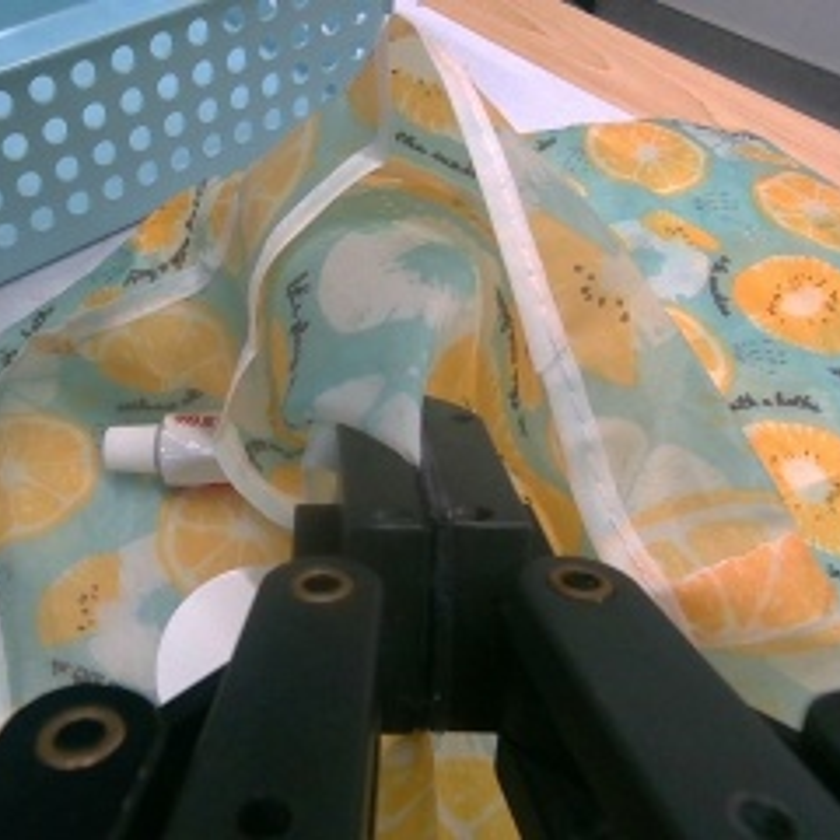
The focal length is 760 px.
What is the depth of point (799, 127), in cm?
38.2
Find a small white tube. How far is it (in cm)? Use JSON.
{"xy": [166, 453], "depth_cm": 21.9}
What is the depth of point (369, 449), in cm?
10.3
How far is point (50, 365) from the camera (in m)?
0.247
